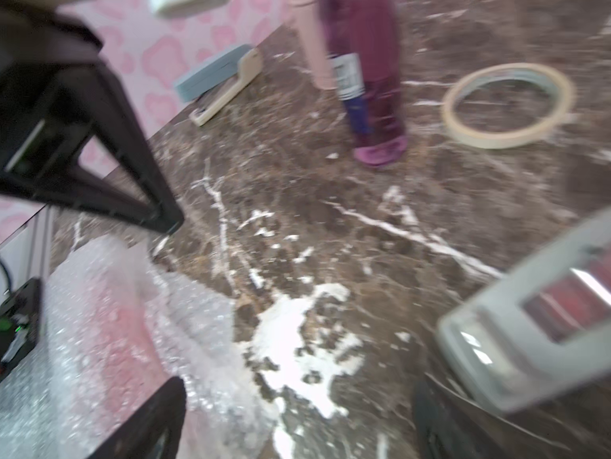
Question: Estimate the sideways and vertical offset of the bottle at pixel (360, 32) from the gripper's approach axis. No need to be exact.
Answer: Right by 4 centimetres; up by 12 centimetres.

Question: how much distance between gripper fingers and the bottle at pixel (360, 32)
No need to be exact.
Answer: Approximately 20 centimetres.

